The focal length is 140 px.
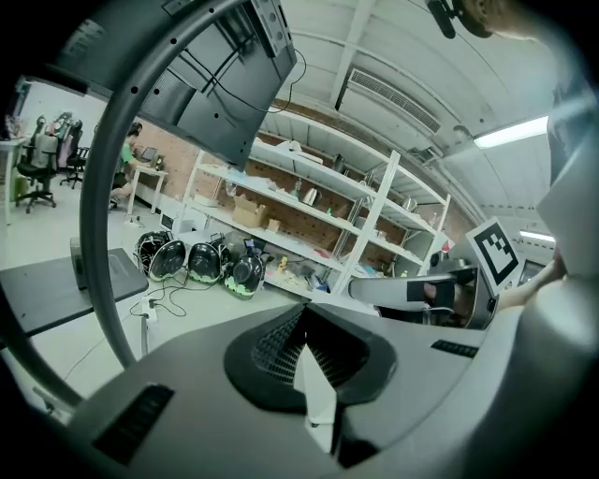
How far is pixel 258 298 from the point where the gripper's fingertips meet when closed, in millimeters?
1455

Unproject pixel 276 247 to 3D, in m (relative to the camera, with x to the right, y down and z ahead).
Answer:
(-0.404, 0.146, 2.087)

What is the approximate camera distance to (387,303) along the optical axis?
0.402ft

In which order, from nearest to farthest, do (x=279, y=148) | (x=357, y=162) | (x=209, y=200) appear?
(x=279, y=148)
(x=209, y=200)
(x=357, y=162)

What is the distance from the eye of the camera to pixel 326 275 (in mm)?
2123

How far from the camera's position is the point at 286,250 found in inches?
83.18

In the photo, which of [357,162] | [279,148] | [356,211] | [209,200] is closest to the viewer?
[279,148]

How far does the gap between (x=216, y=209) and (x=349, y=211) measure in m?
1.822

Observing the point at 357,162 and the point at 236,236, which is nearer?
the point at 236,236

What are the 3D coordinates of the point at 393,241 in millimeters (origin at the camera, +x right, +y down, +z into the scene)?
(1496, 71, 2148)

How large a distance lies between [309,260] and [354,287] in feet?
6.618

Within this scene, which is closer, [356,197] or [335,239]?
[356,197]

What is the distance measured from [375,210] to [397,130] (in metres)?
1.370

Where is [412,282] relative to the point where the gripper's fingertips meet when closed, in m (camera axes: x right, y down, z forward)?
(0.095, -0.011, 0.004)

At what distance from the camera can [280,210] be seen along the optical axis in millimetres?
2044

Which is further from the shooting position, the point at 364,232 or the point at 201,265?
the point at 364,232

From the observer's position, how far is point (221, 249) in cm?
127.0

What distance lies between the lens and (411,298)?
4.33 inches

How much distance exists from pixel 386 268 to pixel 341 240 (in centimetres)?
92.2

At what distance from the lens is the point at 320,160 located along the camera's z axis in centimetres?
130.7

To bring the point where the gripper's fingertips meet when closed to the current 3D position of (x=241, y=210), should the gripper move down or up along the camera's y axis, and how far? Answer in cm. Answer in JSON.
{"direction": "up", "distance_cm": 33.2}

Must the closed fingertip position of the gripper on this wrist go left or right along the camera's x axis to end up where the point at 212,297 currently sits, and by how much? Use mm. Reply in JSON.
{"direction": "left", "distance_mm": 801}

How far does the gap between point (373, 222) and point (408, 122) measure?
59.84 inches

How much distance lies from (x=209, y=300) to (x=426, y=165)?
3.422m

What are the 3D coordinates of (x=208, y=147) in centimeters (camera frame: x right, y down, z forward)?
(-25.6, -24.2, 30.2)

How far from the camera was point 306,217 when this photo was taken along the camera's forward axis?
2.076 metres

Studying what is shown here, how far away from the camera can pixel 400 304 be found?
115 mm
